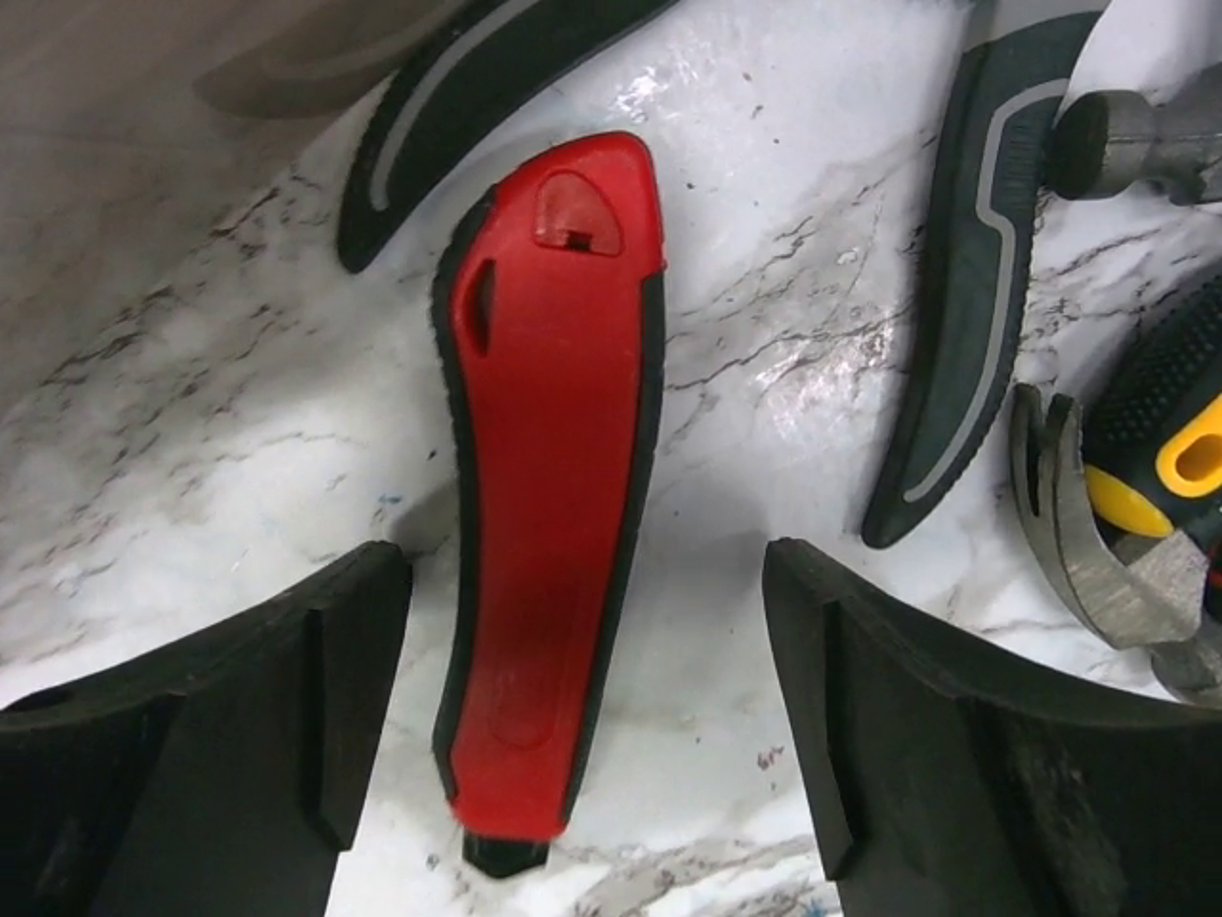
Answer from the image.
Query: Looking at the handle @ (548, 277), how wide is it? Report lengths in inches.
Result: Around 1.3 in
